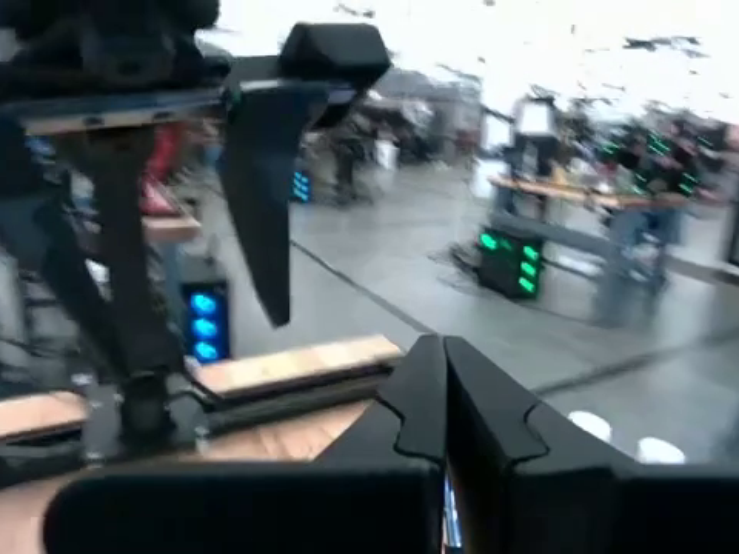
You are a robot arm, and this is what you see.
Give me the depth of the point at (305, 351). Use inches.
Around 32.3 inches.
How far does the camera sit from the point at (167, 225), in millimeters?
Around 1723 millimeters.
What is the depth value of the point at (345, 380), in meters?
Around 0.726 meters.
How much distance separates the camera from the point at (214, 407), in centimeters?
Around 64.4 centimeters.
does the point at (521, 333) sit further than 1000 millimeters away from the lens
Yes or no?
Yes.
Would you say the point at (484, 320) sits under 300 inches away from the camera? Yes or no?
Yes.
